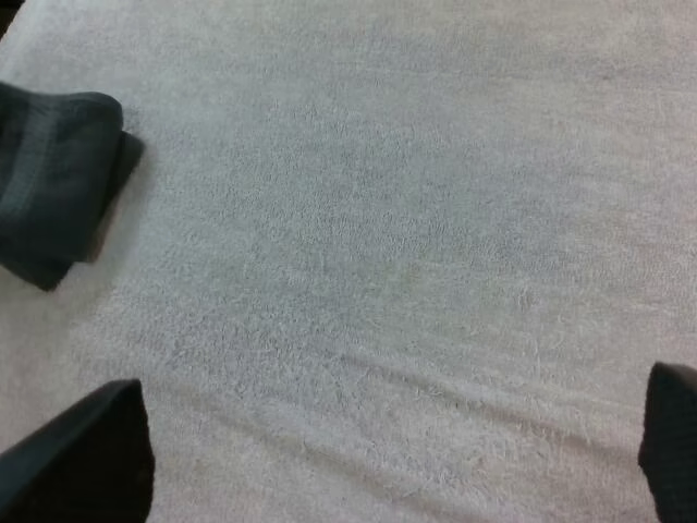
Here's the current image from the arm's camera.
| the spot at pixel 375,192 camera distance (millimeters) | 516 |
| which farther the spot at pixel 47,283 vs the spot at pixel 657,329 | spot at pixel 47,283 |
| depth reading for the spot at pixel 541,145 (millimeters) | 489 |
